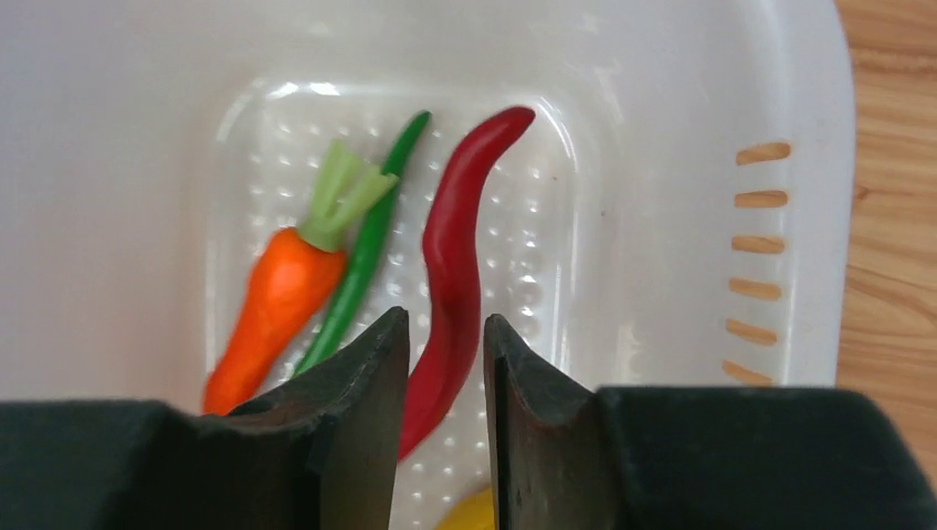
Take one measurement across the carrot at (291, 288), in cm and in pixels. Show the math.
Actual size ≈ 3.9 cm
Edges: (254, 266), (320, 306)
Size in pixels = √((320 − 254)² + (306 − 266)²) = 77 px
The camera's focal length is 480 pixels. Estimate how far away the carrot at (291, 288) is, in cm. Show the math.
Depth = focal length × actual size ÷ size in pixels = 480 × 3.9 ÷ 77 = 24.3 cm
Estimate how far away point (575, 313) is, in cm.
25.5
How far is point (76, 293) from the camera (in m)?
0.205
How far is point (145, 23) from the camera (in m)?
0.187
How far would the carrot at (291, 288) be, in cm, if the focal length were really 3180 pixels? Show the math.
Depth = focal length × actual size ÷ size in pixels = 3180 × 3.9 ÷ 77 = 161.1 cm
